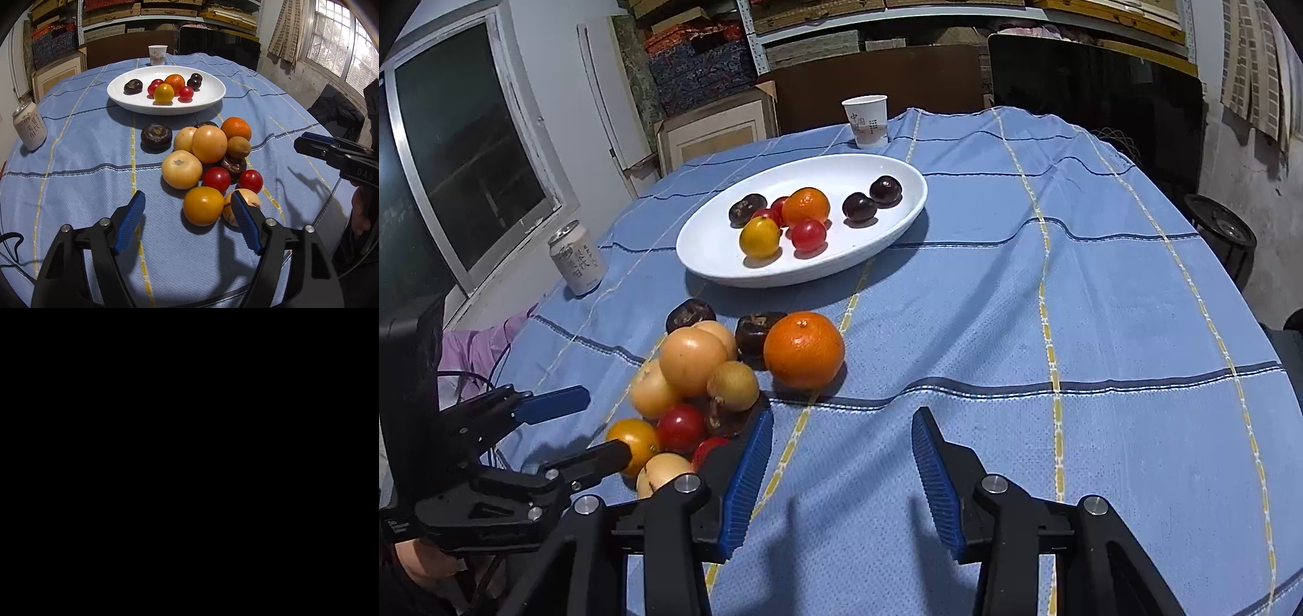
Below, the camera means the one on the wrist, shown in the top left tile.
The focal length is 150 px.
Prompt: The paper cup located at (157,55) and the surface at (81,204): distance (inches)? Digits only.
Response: 20.5

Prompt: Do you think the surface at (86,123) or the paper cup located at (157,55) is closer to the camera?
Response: surface at (86,123)

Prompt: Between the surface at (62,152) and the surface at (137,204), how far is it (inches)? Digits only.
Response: 7.4

